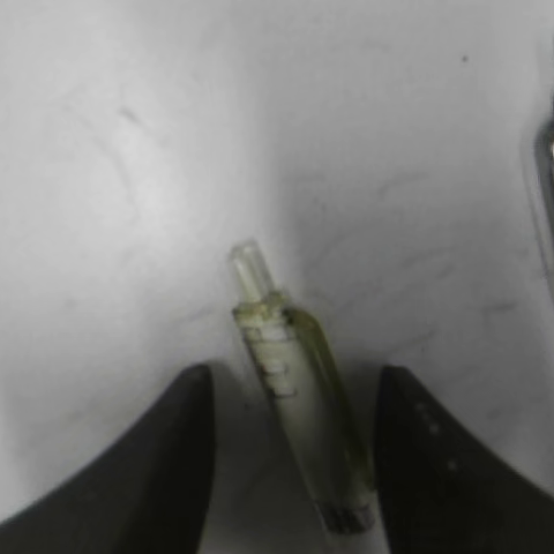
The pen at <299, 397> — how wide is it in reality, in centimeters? 1.5 cm
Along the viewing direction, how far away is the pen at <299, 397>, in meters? 0.115 m
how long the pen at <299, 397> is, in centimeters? 6.6 cm
